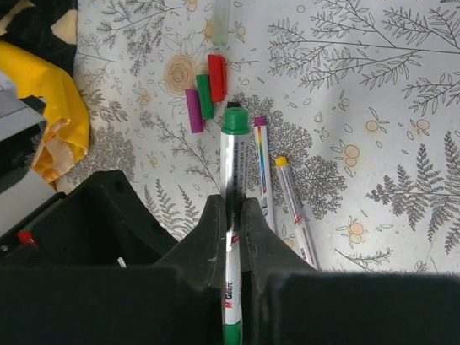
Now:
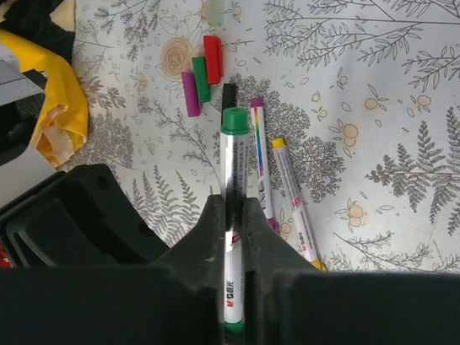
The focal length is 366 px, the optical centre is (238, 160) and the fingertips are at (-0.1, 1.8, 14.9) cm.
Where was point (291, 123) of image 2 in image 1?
[294, 142]
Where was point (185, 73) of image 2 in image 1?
[188, 90]
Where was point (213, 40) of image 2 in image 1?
[218, 58]
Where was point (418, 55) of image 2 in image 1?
[417, 81]
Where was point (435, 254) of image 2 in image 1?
[432, 271]
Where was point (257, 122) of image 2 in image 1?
[261, 140]
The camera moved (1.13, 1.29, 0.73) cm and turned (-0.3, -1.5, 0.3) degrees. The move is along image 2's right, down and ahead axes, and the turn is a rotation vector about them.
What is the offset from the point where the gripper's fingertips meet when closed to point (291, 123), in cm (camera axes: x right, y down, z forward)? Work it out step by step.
In image 1: (294, 142)
Lens distortion: small
Corrected for the turn = (294, 142) rotated by (0.3, 1.5, -0.3) degrees = (304, 140)
Parallax in y = 140 - 123 = 17 px
Pixels from centre = 140 - 160 = -20 px
Depth = (focal length * move down - pixels from centre * move ahead) / parallax = (366 * 1.29 - (-20) * 0.73) / 17 = (472.14 - (-14.6)) / 17 = 486.74 / 17 = 28.6 cm
Right of the camera = (x - centre x) * depth / focal length = (291 - 238) * 28.6 / 366 = 4.1 cm
Down from the camera = (y - centre y) * depth / focal length = (123 - 160) * 28.6 / 366 = -2.9 cm
From the fingertips = (right, down, depth) - fingertips = (4.1, -2.9, 28.6) - (-0.1, 1.8, 14.9) = (4.2, -4.7, 13.7) cm
Between the fingers? no
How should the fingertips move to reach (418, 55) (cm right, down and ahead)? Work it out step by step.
In image 1: (417, 81)
Lens distortion: small
Corrected for the turn = (417, 81) rotated by (0.3, 1.5, -0.3) degrees = (429, 77)
Parallax in y = 77 - 55 = 22 px
Pixels from centre = 77 - 160 = -83 px
Depth = (focal length * move down - pixels from centre * move ahead) / parallax = (366 * 1.29 - (-83) * 0.73) / 22 = (472.14 - (-60.59)) / 22 = 532.73 / 22 = 24.2 cm
Right of the camera = (x - centre x) * depth / focal length = (418 - 238) * 24.2 / 366 = 11.9 cm
Down from the camera = (y - centre y) * depth / focal length = (55 - 160) * 24.2 / 366 = -6.9 cm
From the fingertips = (right, down, depth) - fingertips = (11.9, -6.9, 24.2) - (-0.1, 1.8, 14.9) = (12.0, -8.7, 9.3) cm
Between the fingers? no
